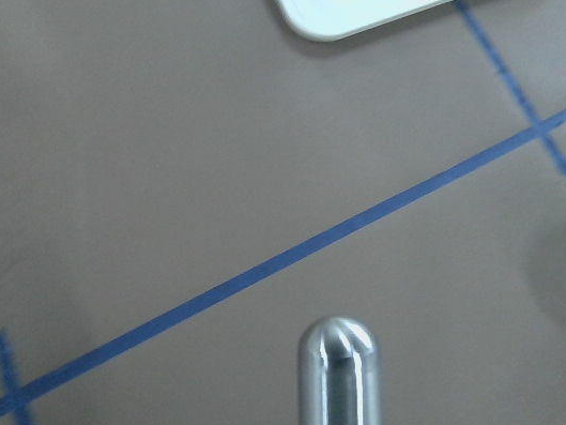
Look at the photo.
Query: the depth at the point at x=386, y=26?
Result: 393 millimeters.
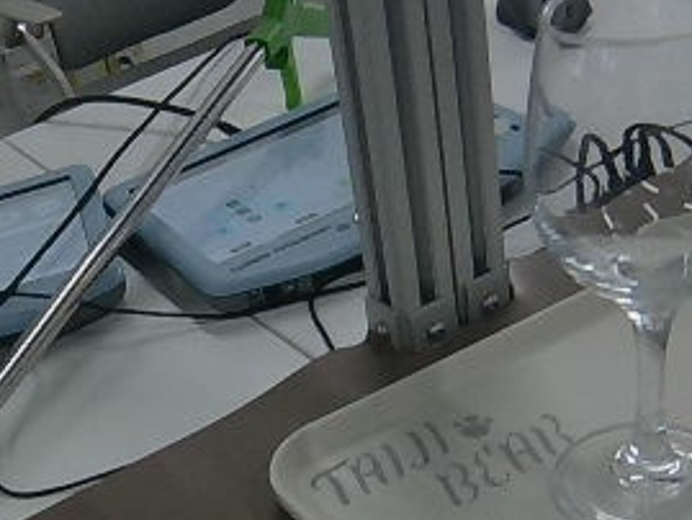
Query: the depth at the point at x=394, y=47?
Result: 516 millimeters.
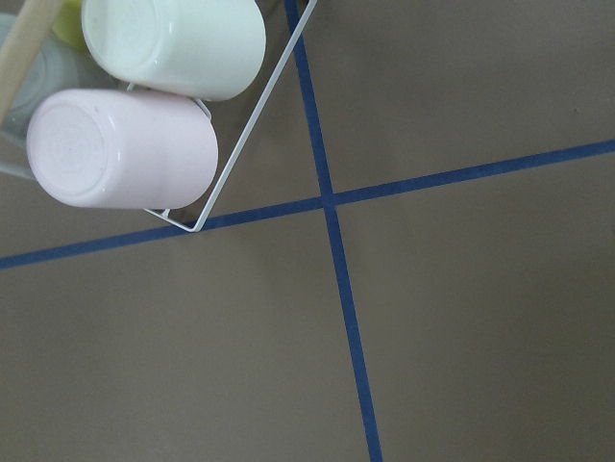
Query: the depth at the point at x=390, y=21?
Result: 363 millimeters.
